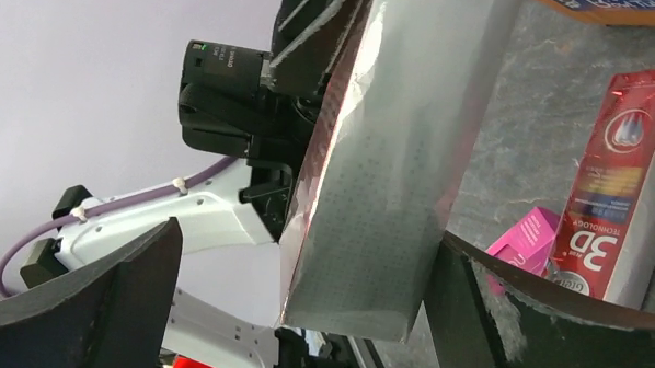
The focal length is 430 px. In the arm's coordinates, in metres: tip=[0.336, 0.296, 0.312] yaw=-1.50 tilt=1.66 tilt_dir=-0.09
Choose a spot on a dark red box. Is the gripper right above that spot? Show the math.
Dark red box: at (611, 203)
Where the gripper would land: right of the picture
Offset right in the picture ~ 0.020 m (measured in the arm's xy plane; from this camera angle, the point appears left of the landing spot)
Offset up in the picture ~ 0.127 m
Picture right, in the arm's axes = (cos(yaw), sin(yaw)) = (cos(-1.50), sin(-1.50)) = (0.071, -0.997)
Picture up, in the arm's axes = (-sin(yaw), cos(yaw)) = (0.997, 0.071)
Move = offset right * picture right + offset up * picture up = 0.020 * (0.071, -0.997) + 0.127 * (0.997, 0.071) = (0.128, -0.011) m
Goal = tip + move = (0.336, 0.296) + (0.128, -0.011) = (0.464, 0.285) m
Distance to move = sqrt(0.128**2 + (-0.011)**2) = 0.128 m
Lined up (within 0.02 m)? 0.128 >= 0.02, so no
